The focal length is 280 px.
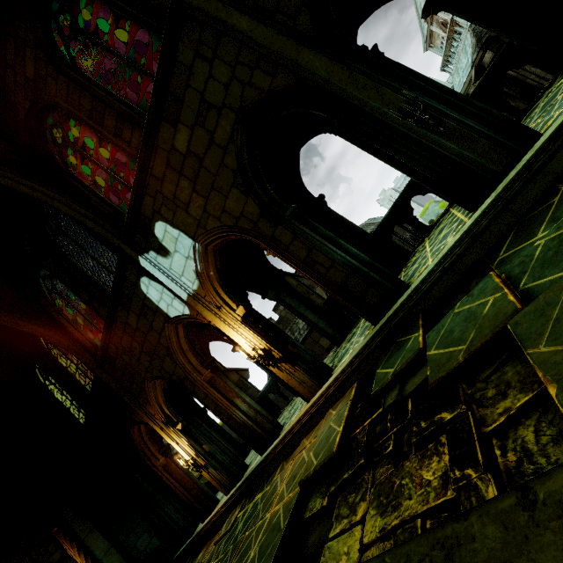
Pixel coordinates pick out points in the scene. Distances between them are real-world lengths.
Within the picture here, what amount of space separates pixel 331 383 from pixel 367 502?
283 cm

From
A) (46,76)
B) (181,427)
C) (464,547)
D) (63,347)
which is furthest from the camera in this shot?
(63,347)

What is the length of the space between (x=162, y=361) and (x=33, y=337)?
851 centimetres

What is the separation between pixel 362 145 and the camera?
5.44 m

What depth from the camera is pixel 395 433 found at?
11.0 feet

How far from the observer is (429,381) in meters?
2.85

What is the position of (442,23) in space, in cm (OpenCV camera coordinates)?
(1285, -2067, 2253)

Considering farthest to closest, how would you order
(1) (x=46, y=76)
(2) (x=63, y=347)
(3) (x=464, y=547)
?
(2) (x=63, y=347), (1) (x=46, y=76), (3) (x=464, y=547)

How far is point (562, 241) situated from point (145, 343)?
1018cm

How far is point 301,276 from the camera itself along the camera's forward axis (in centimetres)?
1106

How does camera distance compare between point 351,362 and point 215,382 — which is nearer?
point 351,362

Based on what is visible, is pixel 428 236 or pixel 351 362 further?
pixel 428 236

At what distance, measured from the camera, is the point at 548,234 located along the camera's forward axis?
286 cm

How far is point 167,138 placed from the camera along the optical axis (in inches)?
262

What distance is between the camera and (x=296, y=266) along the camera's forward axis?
6320 millimetres

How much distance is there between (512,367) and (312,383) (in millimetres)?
5175

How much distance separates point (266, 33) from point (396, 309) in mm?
5341

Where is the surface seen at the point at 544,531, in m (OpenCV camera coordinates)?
(0.96, 0.92, 1.03)

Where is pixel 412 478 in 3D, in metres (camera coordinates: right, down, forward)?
(1.19, 1.79, 2.56)

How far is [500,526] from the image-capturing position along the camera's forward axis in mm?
1182

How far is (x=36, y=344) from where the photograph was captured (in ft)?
43.2

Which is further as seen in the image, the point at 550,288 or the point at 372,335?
the point at 372,335

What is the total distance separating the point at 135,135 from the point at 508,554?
28.7ft
